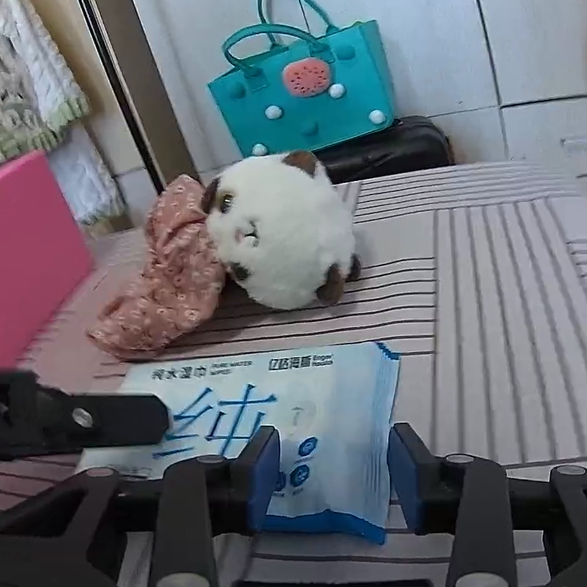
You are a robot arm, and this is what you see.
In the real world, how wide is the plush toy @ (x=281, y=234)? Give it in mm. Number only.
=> 66
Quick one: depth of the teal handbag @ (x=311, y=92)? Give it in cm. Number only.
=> 81.9
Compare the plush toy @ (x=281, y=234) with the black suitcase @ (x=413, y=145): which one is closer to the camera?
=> plush toy
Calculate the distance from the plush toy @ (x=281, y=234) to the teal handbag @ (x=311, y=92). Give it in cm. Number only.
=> 70.3
